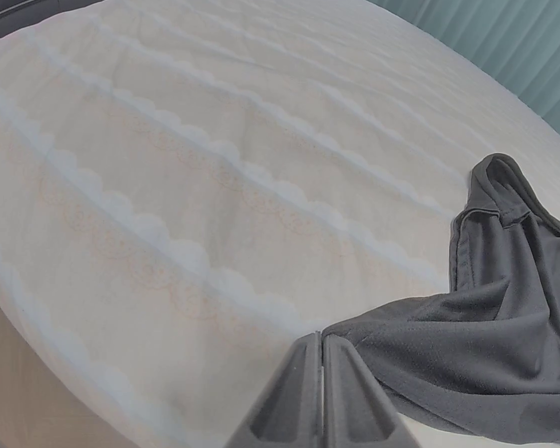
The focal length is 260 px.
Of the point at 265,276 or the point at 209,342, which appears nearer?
the point at 209,342

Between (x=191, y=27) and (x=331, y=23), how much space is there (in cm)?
32.6

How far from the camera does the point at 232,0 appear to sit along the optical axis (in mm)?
392

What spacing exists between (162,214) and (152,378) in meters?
0.088

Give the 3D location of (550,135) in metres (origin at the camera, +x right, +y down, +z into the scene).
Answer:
(1.040, -0.334, 0.636)

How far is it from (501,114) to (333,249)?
26.51 inches

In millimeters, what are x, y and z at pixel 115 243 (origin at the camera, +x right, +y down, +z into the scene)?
(-92, 11, 134)

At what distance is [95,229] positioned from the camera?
0.135m

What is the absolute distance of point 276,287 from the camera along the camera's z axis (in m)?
0.144

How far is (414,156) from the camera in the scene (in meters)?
0.248

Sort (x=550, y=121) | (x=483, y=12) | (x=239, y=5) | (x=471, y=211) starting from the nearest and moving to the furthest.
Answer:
(x=471, y=211)
(x=239, y=5)
(x=483, y=12)
(x=550, y=121)

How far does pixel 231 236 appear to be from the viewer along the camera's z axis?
0.506 ft

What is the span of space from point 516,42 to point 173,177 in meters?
1.729

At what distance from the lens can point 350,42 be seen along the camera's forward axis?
408 millimetres

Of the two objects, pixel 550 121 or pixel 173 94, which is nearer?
pixel 173 94

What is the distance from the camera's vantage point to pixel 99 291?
0.120 metres

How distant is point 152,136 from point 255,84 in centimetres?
12.2

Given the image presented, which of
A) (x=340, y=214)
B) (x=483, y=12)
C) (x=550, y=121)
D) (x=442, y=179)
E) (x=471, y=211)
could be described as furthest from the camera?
(x=550, y=121)

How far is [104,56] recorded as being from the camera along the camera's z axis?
21.9 cm

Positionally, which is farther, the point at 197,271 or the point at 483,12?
the point at 483,12

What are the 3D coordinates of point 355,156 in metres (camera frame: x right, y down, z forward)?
(0.067, -0.061, 0.222)

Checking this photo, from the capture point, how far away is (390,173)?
222mm

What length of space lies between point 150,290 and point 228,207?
0.066 m
